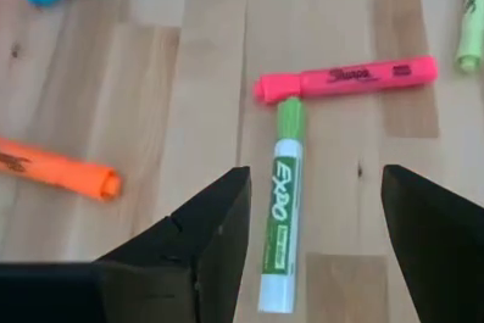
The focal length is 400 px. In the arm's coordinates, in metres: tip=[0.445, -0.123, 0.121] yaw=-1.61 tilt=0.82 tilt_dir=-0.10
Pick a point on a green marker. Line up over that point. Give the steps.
Green marker: at (277, 282)
Where the gripper would land: (290, 246)
Offset right in the image ≈ -0.007 m
Offset up in the image ≈ -0.017 m
Image right, in the arm's axes = (cos(yaw), sin(yaw)) = (cos(-1.61), sin(-1.61)) = (-0.039, -0.999)
Image up, in the arm's axes = (-sin(yaw), cos(yaw)) = (0.999, -0.039)
Move = offset right × image right + offset up × image up = -0.007 × (-0.039, -0.999) + (-0.017) × (0.999, -0.039) = (-0.017, 0.008) m
New position = tip + move = (0.445, -0.123) + (-0.017, 0.008) = (0.428, -0.115) m
Length of the move = √((-0.017)² + 0.008²) = 0.019 m
Lined up to begin with (within 0.02 m)? 0.019 < 0.02, so yes
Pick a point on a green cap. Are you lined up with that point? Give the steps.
Green cap: at (290, 118)
Where the gripper would land: (290, 246)
Offset right in the image ≈ 0.000 m
Offset up in the image ≈ 0.074 m
Image right, in the arm's axes = (cos(yaw), sin(yaw)) = (cos(-1.61), sin(-1.61)) = (-0.039, -0.999)
Image up, in the arm's axes = (-sin(yaw), cos(yaw)) = (0.999, -0.039)
Move = offset right × image right + offset up × image up = 0.000 × (-0.039, -0.999) + 0.074 × (0.999, -0.039) = (0.074, -0.003) m
New position = tip + move = (0.445, -0.123) + (0.074, -0.003) = (0.519, -0.126) m
Length of the move = √(0.074² + (-0.003)²) = 0.074 m
Lined up (within 0.02 m)? 0.074 ≥ 0.02, so no
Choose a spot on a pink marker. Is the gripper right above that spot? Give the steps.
Pink marker: at (377, 76)
Where the gripper would land: (290, 246)
Offset right in the image ≈ 0.056 m
Offset up in the image ≈ 0.105 m
Image right, in the arm's axes = (cos(yaw), sin(yaw)) = (cos(-1.61), sin(-1.61)) = (-0.039, -0.999)
Image up, in the arm's axes = (-sin(yaw), cos(yaw)) = (0.999, -0.039)
Move = offset right × image right + offset up × image up = 0.056 × (-0.039, -0.999) + 0.105 × (0.999, -0.039) = (0.103, -0.060) m
New position = tip + move = (0.445, -0.123) + (0.103, -0.060) = (0.548, -0.183) m
Length of the move = √(0.103² + (-0.060)²) = 0.119 m
Lined up (within 0.02 m)? 0.119 ≥ 0.02, so no
